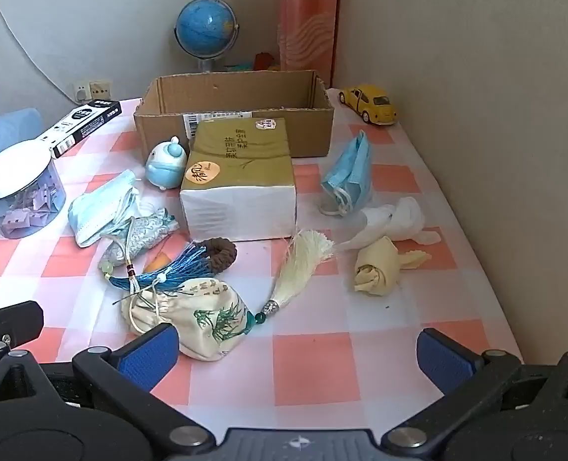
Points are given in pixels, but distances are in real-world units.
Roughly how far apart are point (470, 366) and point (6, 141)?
1.04 metres

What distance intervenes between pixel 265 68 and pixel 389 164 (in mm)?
943

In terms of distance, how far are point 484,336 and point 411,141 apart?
0.32m

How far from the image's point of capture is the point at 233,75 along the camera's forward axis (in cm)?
48.5

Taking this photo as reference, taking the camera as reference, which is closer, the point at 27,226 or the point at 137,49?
the point at 27,226

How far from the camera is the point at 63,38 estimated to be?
113.3 cm

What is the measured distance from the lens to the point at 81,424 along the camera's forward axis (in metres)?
0.05

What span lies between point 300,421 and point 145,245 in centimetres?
18.7

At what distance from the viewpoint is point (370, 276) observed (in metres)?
0.27

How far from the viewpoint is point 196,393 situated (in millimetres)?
222

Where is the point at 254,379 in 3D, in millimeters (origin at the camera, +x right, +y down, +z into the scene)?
(-20, 98, 232)

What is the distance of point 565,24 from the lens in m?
0.18

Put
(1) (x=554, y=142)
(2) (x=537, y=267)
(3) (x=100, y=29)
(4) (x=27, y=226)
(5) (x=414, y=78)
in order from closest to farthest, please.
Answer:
(1) (x=554, y=142) < (2) (x=537, y=267) < (4) (x=27, y=226) < (5) (x=414, y=78) < (3) (x=100, y=29)

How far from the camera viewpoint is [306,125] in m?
0.41

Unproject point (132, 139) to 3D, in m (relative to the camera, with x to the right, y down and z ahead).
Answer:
(-0.217, -0.131, 0.488)

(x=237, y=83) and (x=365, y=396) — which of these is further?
(x=237, y=83)

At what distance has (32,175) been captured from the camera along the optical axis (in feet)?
1.04

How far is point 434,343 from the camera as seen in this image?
109mm

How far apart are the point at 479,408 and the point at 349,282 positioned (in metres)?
0.24

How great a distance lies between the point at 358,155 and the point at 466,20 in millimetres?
197

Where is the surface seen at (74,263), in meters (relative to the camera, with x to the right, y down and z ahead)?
(-0.199, 0.029, 0.311)

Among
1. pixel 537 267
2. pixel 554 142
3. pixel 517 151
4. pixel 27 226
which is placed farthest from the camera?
pixel 27 226

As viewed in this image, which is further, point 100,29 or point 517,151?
point 100,29
